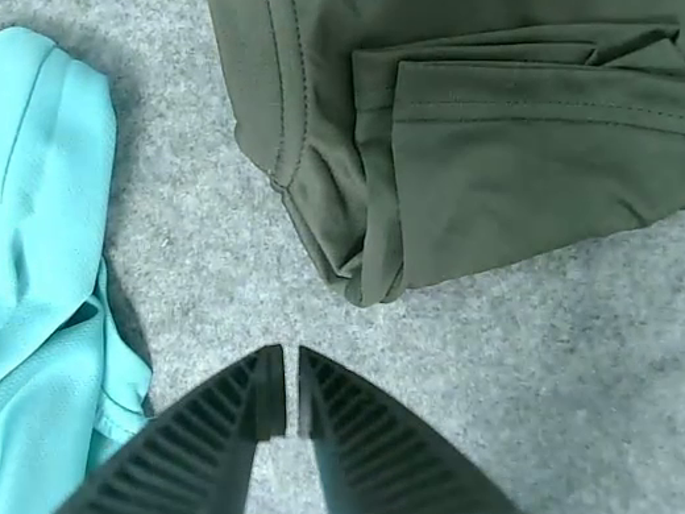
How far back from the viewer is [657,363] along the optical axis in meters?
0.222

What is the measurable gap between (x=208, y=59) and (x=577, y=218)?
0.125m

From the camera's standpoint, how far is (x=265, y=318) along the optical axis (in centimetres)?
20.7

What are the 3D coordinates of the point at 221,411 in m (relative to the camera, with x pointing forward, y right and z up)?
(0.109, -0.022, -0.028)

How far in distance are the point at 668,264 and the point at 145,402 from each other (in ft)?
0.622

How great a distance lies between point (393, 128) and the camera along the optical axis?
7.23 inches

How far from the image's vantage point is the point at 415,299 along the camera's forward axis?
0.209 metres

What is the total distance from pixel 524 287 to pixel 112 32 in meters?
0.156

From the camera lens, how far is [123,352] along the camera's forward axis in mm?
198

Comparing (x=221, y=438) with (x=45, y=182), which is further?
(x=45, y=182)

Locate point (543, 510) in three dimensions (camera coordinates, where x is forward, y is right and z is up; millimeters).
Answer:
(225, 73, -93)

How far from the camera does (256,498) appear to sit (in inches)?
8.84

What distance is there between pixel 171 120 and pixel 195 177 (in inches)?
0.76

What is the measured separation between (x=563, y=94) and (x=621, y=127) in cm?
2.2

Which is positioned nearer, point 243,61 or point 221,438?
point 221,438

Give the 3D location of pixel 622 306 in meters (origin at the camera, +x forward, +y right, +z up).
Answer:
(0.215, 0.097, -0.017)

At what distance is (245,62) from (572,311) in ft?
0.450

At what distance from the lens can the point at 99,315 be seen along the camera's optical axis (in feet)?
0.627

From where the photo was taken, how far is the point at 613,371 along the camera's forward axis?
21.9 centimetres

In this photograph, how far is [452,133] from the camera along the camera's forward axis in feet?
0.604

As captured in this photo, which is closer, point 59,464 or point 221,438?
point 221,438
